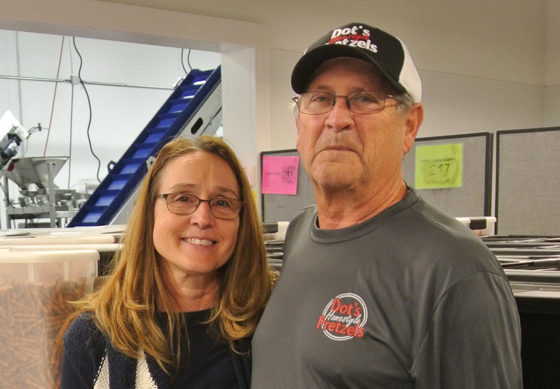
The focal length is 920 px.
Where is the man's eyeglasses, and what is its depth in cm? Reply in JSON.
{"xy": [351, 99], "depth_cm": 136.5}
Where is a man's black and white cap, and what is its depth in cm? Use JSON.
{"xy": [363, 50], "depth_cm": 134.2}
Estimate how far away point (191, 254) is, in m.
1.447
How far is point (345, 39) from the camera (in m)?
1.357
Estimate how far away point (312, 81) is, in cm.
139.4
